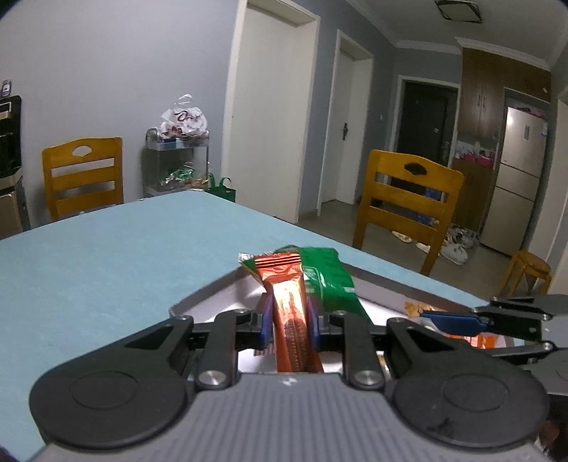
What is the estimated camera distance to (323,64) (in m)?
2.033

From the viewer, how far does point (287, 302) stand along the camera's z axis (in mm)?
152

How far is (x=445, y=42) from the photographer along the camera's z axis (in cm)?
238.0

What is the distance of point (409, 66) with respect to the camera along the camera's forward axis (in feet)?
9.468

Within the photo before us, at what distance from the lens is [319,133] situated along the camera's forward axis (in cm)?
235.9

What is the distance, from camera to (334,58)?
6.960ft

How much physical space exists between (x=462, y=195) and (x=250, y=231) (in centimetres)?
318.6

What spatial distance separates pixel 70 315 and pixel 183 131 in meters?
1.148

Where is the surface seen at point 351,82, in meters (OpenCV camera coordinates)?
(0.790, -1.903, 2.794)

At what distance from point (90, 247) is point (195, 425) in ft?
1.378

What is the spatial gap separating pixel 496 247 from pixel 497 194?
24.64 inches

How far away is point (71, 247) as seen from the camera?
12.83 inches

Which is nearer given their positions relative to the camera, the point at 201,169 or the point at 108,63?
the point at 108,63

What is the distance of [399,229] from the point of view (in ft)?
3.387

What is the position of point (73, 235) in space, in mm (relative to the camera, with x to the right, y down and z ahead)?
(-392, -3, 363)

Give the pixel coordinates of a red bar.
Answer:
[289,302]

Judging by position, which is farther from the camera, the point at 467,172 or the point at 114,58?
the point at 467,172

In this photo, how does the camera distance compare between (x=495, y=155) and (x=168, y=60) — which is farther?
(x=495, y=155)
